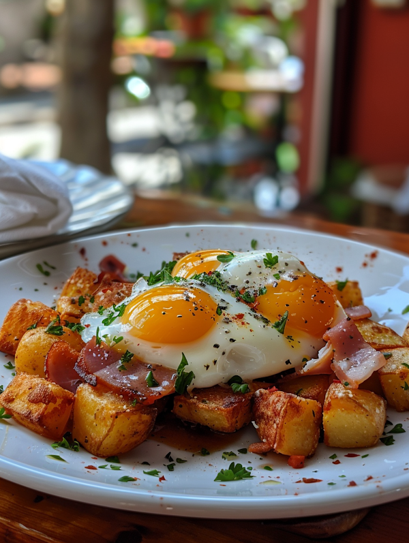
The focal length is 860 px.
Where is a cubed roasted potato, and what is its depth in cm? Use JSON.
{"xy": [109, 422], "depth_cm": 34.5}
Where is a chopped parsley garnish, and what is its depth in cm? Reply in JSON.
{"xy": [183, 377], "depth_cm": 37.3}
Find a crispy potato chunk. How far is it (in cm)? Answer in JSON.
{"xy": [215, 408], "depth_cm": 36.1}
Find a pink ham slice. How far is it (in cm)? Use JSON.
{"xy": [122, 378], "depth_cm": 36.9}
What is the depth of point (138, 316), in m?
0.40
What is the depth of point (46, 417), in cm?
34.7
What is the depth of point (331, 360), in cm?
38.6
